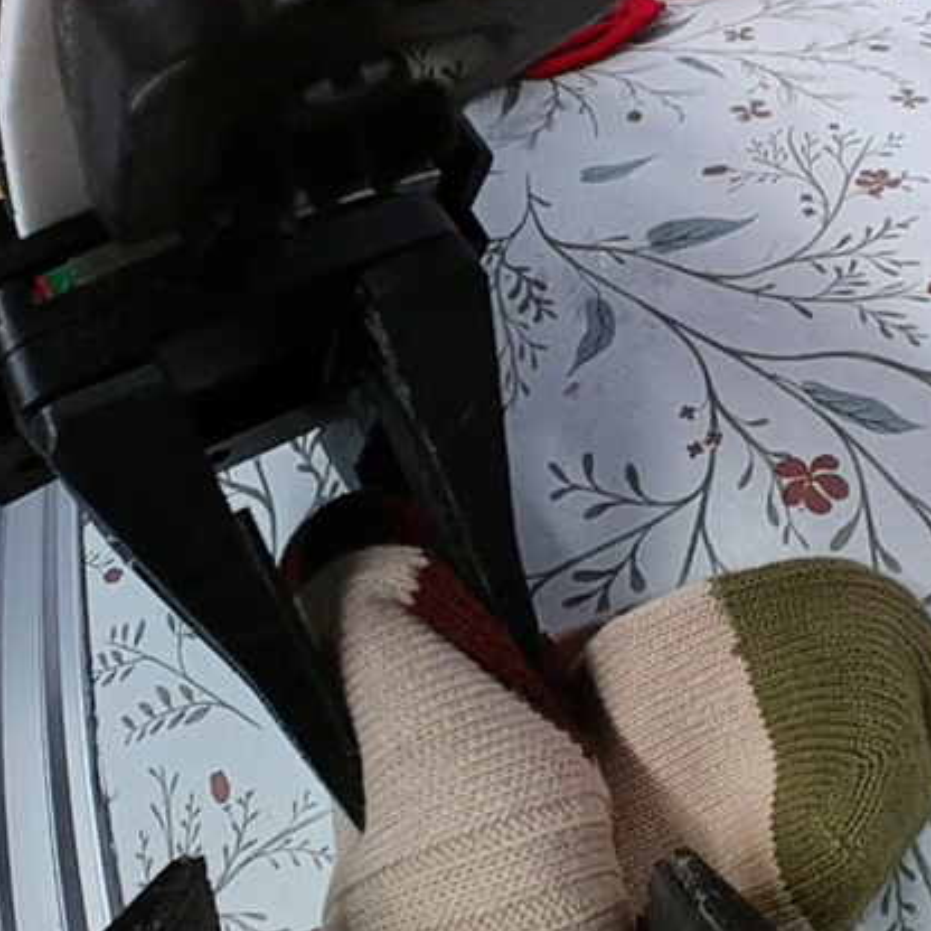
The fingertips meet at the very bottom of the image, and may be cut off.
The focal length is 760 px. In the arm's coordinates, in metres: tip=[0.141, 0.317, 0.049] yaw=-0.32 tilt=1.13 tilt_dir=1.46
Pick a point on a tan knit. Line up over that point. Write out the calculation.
Tan knit: pixel (475, 909)
Going straight down, the gripper lands at: (432, 892)
Gap right in the picture ≈ 0.009 m
Gap up in the picture ≈ -0.004 m
Picture right, in the arm's axes = (cos(yaw), sin(yaw)) = (cos(-0.32), sin(-0.32)) = (0.949, -0.315)
Picture up, in the arm's axes = (-sin(yaw), cos(yaw)) = (0.315, 0.949)
Move = gap right * picture right + gap up * picture up = 0.009 * (0.949, -0.315) + (-0.004) * (0.315, 0.949) = (0.007, -0.007) m
Target = tip + move = (0.141, 0.317) + (0.007, -0.007) = (0.148, 0.310) m
Distance to move = sqrt(0.007^2 + (-0.007)^2) = 0.010 m
Lined up already (within 0.02 m)? 0.010 < 0.02, so yes
